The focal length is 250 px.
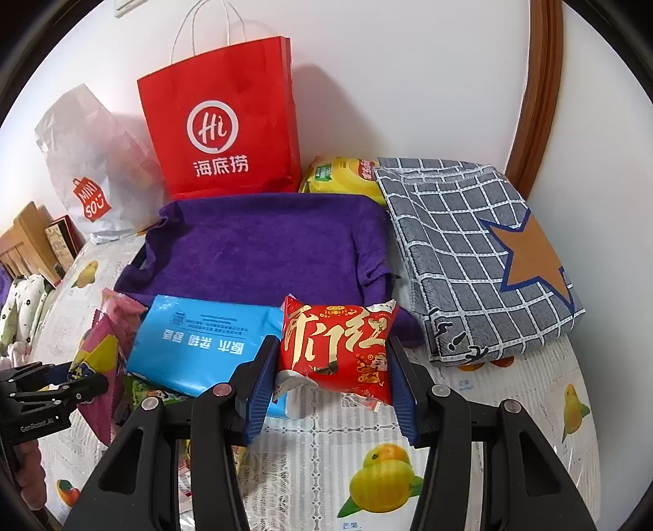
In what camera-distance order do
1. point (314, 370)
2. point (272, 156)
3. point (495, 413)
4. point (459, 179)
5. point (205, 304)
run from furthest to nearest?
point (459, 179) > point (272, 156) > point (205, 304) > point (314, 370) > point (495, 413)

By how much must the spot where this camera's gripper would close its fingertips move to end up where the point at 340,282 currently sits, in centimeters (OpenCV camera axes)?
(0.9, -3.2, 15.3)

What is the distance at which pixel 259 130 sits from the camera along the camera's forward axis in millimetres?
287

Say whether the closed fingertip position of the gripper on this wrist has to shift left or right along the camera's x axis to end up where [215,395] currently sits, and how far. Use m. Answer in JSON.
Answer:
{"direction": "left", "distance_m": 0.037}

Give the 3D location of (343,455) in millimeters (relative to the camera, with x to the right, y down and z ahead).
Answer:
(10, 146, 171)

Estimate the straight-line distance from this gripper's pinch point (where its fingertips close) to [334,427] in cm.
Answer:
10.8

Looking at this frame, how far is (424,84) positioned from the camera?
32.4 centimetres

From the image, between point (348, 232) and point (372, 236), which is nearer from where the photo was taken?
point (372, 236)

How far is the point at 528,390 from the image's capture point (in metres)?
0.191

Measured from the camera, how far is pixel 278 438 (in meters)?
0.180

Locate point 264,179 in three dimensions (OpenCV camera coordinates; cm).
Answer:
(-10.0, -14.5, 34.6)

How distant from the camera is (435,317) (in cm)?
21.5

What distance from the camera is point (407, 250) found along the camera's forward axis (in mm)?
262

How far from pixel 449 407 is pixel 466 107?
0.510 meters

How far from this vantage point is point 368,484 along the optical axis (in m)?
0.152

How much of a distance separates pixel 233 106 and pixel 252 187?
13.1cm

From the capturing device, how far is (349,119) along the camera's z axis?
1.258ft

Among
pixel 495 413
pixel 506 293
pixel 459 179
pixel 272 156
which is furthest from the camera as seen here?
pixel 459 179

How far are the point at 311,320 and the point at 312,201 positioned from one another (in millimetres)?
286

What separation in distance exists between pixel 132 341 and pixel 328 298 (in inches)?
8.98

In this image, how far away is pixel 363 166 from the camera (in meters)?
0.396

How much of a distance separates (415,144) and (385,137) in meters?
0.060

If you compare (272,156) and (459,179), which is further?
(459,179)

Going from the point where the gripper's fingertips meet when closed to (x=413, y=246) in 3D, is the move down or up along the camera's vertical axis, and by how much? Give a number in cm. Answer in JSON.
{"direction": "up", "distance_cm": 7.0}

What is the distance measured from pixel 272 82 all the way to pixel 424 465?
433 millimetres

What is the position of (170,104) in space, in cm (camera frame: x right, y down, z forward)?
(-22.8, -24.6, 23.8)

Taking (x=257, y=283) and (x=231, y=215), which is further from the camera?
(x=231, y=215)
